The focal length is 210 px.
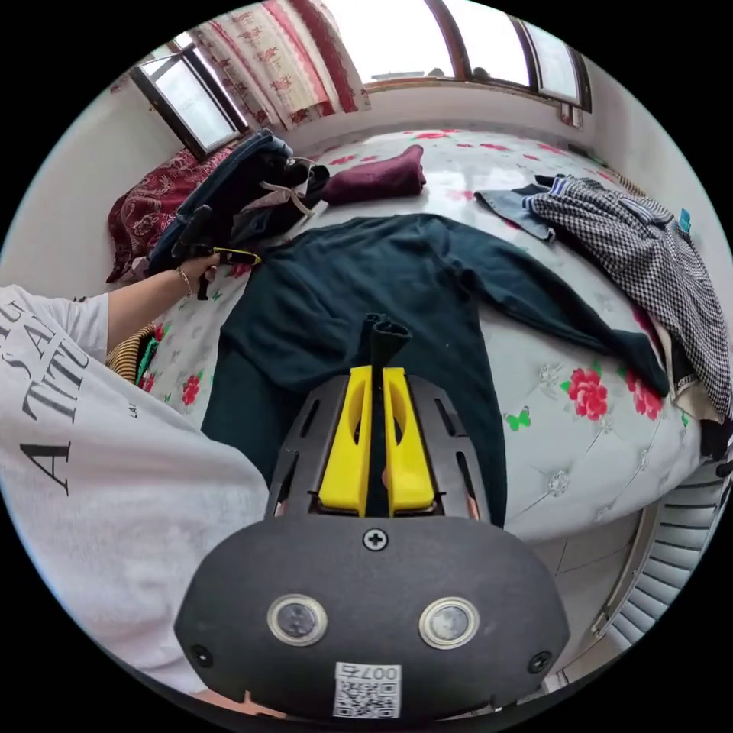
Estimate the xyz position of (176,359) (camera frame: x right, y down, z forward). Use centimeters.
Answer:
(-58.3, -4.6, 49.7)

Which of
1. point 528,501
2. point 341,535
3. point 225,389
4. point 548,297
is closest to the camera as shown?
point 341,535

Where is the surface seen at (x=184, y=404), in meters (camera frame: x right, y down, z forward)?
(-0.456, 0.074, 0.413)

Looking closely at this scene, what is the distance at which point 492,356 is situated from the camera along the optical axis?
270 mm

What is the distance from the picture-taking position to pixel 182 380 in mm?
449

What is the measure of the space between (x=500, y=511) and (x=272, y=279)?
1.927ft

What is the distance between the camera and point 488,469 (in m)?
0.216

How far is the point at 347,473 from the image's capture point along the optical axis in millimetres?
67

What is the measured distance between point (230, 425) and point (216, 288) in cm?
49.5

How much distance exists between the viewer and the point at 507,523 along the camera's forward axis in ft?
0.623

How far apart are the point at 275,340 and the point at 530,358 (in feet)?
1.382

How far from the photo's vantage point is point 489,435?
23.1 cm

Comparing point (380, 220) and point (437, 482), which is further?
point (380, 220)

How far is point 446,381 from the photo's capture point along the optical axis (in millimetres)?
272

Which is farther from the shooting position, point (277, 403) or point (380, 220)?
point (380, 220)

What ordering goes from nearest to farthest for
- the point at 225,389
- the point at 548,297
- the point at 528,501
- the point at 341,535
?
1. the point at 341,535
2. the point at 528,501
3. the point at 548,297
4. the point at 225,389

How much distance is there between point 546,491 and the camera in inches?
7.35

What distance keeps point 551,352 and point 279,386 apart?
0.433 metres

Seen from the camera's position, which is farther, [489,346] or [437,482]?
[489,346]

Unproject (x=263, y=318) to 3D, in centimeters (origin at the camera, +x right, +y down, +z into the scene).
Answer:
(-21.3, -11.3, 39.9)

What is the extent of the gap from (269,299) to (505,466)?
0.504m

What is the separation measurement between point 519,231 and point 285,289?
52.9 cm

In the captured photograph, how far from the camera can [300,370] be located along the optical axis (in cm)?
33.7
